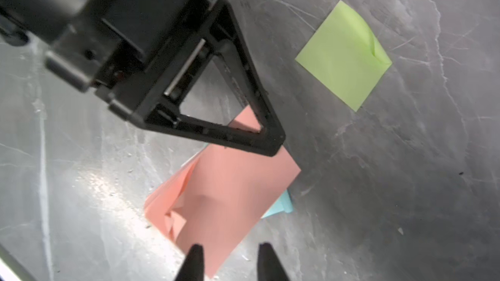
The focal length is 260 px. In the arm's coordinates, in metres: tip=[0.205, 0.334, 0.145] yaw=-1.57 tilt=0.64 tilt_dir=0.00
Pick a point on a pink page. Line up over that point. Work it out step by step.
Pink page: at (208, 206)
Where the gripper would land: (224, 229)
Offset right in the picture: about -0.008 m
Offset up in the picture: about 0.012 m
Picture right, in the arm's axes = (cos(yaw), sin(yaw)) = (cos(-1.57), sin(-1.57)) = (0.001, -1.000)
Picture up, in the arm's axes = (-sin(yaw), cos(yaw)) = (1.000, 0.001)
Move = offset right * picture right + offset up * picture up = -0.008 * (0.001, -1.000) + 0.012 * (1.000, 0.001) = (0.012, 0.008) m
New position = tip + move = (0.205, 0.334) + (0.012, 0.008) = (0.217, 0.342) m
Distance to move = sqrt(0.012^2 + 0.008^2) = 0.014 m
Lined up already (within 0.02 m)? 0.014 < 0.02, so yes
